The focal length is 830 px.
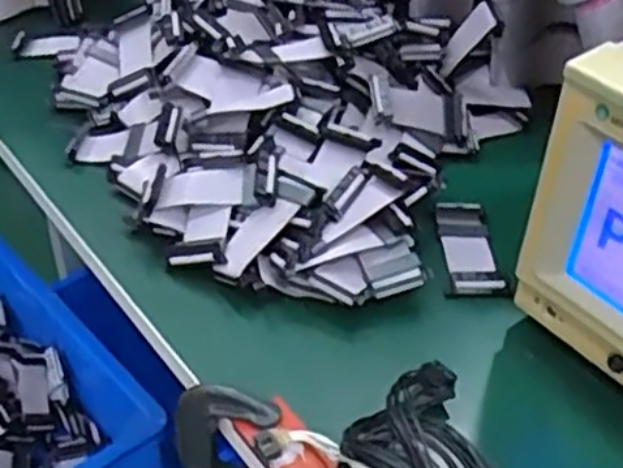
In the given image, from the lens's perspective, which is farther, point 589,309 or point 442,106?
point 442,106

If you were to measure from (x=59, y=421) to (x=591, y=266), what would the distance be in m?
0.736

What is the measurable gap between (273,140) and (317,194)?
0.238 ft

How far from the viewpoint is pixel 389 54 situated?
0.677 metres

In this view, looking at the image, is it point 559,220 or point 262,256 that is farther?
point 262,256

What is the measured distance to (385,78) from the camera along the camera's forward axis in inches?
25.28

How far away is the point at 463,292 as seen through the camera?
545 mm

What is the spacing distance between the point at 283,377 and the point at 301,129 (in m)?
0.189

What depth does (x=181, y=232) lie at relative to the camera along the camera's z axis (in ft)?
1.892

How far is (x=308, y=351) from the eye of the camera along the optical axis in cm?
53.0

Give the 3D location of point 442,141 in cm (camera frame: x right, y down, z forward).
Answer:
(10.4, -7.4, 65.9)

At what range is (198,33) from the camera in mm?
702

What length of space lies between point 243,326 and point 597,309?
0.733ft

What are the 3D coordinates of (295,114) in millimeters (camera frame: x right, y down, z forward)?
(-12, -90, 622)

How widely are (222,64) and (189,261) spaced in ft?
0.593

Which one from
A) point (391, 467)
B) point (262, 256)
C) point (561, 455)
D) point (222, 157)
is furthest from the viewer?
point (222, 157)

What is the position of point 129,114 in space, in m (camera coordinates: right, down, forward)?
(-0.150, -0.099, 0.689)

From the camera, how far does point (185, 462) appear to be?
487mm

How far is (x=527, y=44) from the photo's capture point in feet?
2.371

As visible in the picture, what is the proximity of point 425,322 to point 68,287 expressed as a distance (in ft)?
2.733

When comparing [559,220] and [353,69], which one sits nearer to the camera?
[559,220]

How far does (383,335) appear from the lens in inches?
20.66

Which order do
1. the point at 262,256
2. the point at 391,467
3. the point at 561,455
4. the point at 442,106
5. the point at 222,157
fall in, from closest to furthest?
the point at 391,467 < the point at 561,455 < the point at 262,256 < the point at 222,157 < the point at 442,106
